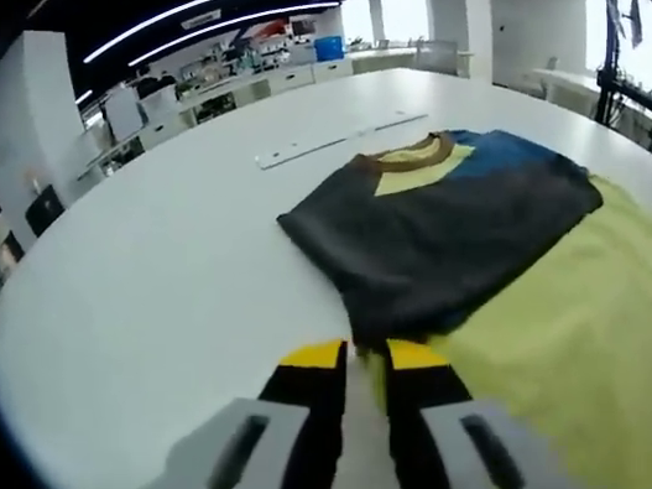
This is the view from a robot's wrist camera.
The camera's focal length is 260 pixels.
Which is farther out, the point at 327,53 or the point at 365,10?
The more distant is the point at 365,10.
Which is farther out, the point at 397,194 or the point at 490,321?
The more distant is the point at 397,194.
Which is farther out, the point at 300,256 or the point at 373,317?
The more distant is the point at 300,256.
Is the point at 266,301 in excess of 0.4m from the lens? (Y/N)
N
